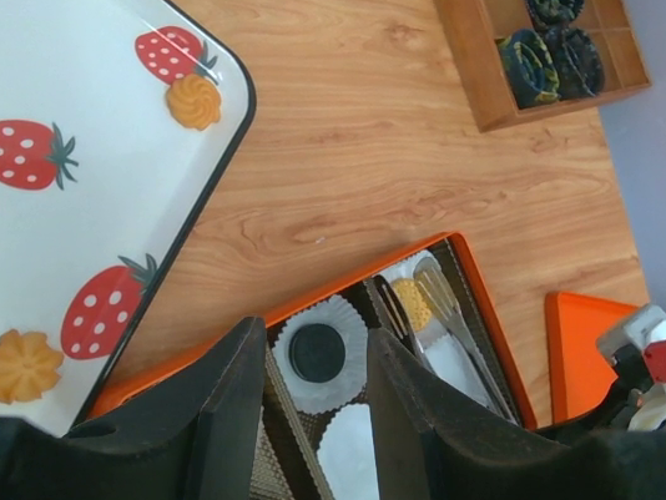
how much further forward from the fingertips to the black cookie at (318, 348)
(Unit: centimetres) 13.3 cm.
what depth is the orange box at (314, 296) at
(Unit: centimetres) 39.9 cm.
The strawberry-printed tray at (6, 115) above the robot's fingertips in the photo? Yes.
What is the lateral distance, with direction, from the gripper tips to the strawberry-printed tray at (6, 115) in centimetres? Left: 19.7 cm.
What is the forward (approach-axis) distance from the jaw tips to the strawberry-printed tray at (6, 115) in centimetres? 20.1 cm.
